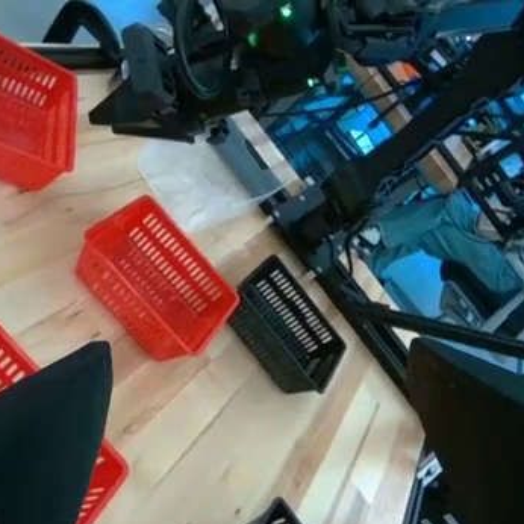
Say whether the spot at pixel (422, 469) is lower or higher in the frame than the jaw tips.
The spot at pixel (422, 469) is lower in the frame.

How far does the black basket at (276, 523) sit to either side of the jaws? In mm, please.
For the black basket at (276, 523): 44 millimeters to the right.

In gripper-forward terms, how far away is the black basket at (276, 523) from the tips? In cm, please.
Roughly 23.9 centimeters ahead of the tips.

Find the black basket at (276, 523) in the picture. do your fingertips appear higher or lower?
The fingertips are higher in the picture.

